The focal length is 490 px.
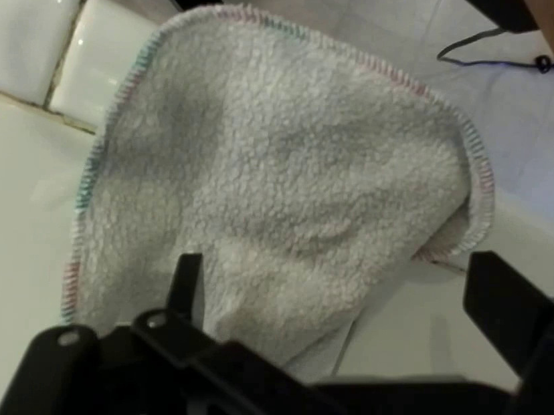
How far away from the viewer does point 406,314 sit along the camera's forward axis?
0.217m

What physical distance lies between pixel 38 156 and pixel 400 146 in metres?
0.125

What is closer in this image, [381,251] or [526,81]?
[381,251]

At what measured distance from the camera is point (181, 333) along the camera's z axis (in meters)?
0.108

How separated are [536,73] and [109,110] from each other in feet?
4.482

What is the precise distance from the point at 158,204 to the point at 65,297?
0.141 feet

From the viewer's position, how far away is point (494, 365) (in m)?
0.241

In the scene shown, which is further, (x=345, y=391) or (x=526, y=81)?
(x=526, y=81)

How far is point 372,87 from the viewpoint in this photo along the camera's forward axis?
17.3cm

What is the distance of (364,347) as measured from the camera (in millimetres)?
212

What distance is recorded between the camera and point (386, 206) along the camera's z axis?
0.178m

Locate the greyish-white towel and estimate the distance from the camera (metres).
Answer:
(277, 160), 0.168 metres

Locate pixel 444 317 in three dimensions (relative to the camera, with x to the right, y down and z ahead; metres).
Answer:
(0.075, 0.050, 0.225)

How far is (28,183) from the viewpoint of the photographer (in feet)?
0.507

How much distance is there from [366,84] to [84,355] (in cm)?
12.5

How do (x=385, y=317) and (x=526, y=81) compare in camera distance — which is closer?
(x=385, y=317)

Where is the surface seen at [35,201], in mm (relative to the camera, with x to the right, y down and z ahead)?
(-79, -2, 156)

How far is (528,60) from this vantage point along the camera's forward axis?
49.77 inches
